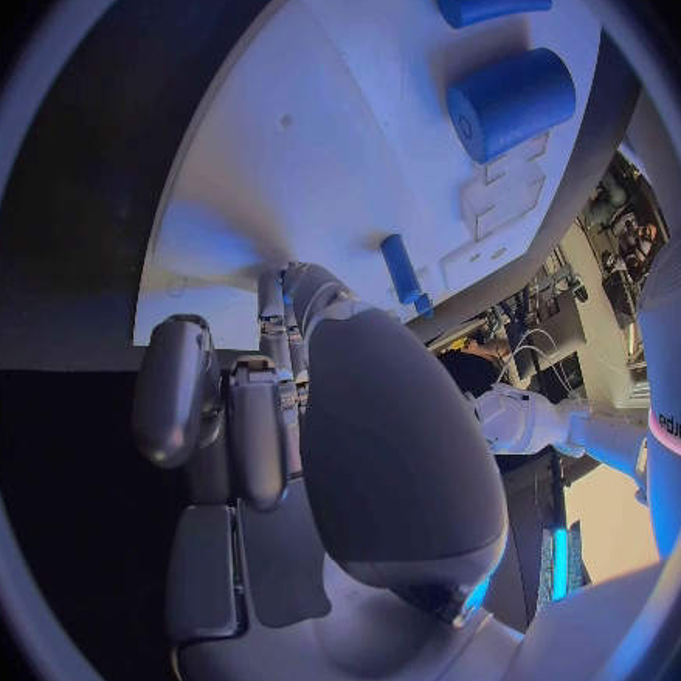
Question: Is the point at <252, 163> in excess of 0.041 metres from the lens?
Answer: yes

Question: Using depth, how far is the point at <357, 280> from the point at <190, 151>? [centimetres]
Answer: 16 centimetres

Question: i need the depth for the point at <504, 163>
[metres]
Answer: 0.09 metres

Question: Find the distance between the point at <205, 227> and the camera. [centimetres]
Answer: 9 centimetres

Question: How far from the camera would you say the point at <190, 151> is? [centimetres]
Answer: 6 centimetres

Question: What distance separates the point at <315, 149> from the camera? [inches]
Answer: 3 inches

